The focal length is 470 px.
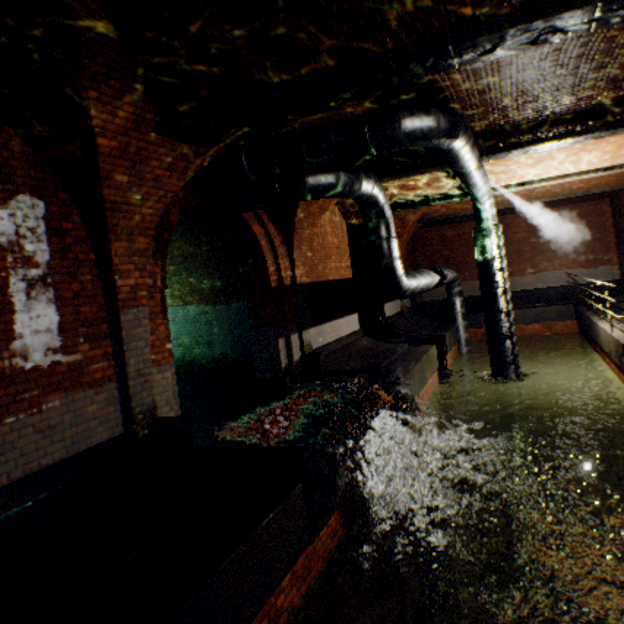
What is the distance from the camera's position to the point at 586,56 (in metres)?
5.61

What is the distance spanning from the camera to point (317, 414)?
915 centimetres

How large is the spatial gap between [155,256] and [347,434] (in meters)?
4.34

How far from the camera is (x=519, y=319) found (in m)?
20.2

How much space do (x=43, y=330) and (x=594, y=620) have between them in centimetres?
1108

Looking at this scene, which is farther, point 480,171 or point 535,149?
point 480,171

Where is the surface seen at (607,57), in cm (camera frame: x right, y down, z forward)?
(400, -345, 573)

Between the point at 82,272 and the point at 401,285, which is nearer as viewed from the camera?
the point at 82,272

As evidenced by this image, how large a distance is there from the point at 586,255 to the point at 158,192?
2081cm

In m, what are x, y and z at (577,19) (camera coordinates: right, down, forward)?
(2.40, -2.63, 3.80)

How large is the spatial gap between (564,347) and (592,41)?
17.1 meters

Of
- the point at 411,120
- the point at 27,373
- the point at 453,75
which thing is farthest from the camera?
the point at 411,120

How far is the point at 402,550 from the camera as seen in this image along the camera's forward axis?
9.04 metres

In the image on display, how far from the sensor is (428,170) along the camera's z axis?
928cm

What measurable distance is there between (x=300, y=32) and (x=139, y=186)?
2957mm

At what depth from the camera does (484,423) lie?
2000cm

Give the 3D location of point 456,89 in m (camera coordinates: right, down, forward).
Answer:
(2.10, -3.22, 6.35)

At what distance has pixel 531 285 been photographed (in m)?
21.9

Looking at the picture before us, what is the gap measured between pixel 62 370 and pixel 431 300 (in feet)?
67.3

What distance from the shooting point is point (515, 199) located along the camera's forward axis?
17059mm

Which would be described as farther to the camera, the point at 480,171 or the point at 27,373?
the point at 480,171

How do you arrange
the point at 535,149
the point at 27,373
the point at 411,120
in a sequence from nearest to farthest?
the point at 27,373 < the point at 411,120 < the point at 535,149

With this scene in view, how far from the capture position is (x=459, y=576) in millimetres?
10724
